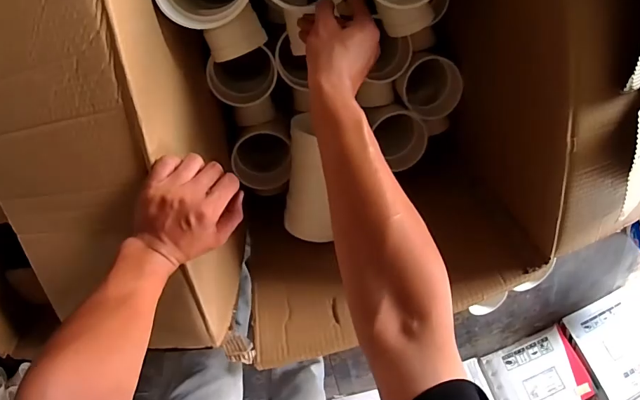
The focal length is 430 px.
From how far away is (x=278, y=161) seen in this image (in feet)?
2.876

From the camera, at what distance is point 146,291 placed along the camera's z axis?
380mm

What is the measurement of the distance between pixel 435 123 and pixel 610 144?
404 mm

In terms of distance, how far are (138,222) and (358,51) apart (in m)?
0.299

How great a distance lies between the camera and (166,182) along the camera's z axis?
1.359 ft

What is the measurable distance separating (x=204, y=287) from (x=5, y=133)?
316 millimetres

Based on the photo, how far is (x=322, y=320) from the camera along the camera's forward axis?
624 millimetres

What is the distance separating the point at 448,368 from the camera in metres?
0.296

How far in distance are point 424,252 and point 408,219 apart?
3.1cm

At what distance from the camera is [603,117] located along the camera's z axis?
45.2 cm

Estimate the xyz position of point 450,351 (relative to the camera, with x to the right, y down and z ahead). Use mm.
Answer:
(103, 116, 307)

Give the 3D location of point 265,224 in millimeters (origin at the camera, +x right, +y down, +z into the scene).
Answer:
(-104, 47, 831)

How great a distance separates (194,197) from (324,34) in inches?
8.38

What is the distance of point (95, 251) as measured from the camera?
0.474m

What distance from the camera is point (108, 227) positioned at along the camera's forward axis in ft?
1.499

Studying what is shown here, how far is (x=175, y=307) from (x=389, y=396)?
1.061ft

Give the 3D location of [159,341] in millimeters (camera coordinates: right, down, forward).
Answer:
(-216, 203, 550)

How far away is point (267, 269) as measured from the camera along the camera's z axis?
741 mm
